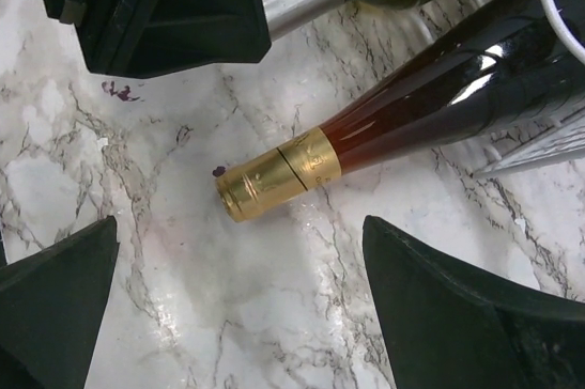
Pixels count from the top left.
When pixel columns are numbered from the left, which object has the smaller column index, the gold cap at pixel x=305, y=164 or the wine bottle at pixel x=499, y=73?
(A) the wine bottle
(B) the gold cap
B
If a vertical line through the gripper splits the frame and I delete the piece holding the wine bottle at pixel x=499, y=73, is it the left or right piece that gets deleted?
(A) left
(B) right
B
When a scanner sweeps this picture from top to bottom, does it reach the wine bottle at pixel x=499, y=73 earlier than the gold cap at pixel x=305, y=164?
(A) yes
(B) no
A
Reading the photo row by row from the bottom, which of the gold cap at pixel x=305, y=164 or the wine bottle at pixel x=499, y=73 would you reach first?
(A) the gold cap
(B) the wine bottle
A
